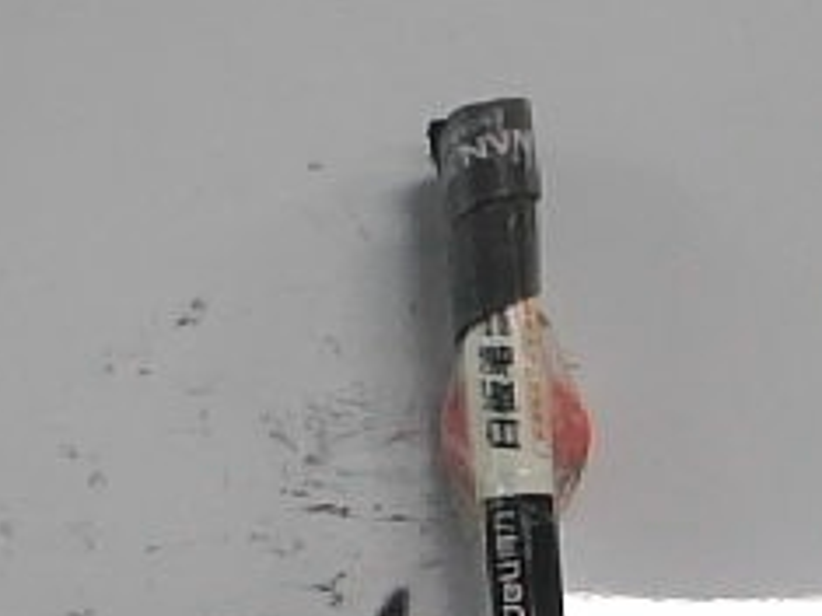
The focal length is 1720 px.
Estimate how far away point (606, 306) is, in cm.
35.8
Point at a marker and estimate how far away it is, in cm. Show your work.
Position in the image: (515, 421)
Opposite edges: (446, 448), (588, 424)
Size in the image = √((588 - 446)² + (448 - 424)²) = 144 px
Physical size ≈ 2.9 cm
Depth = focal length × physical size / size in the image = 1720 × 2.9 / 144 = 34.6 cm
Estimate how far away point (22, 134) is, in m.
0.366
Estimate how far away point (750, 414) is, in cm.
35.3
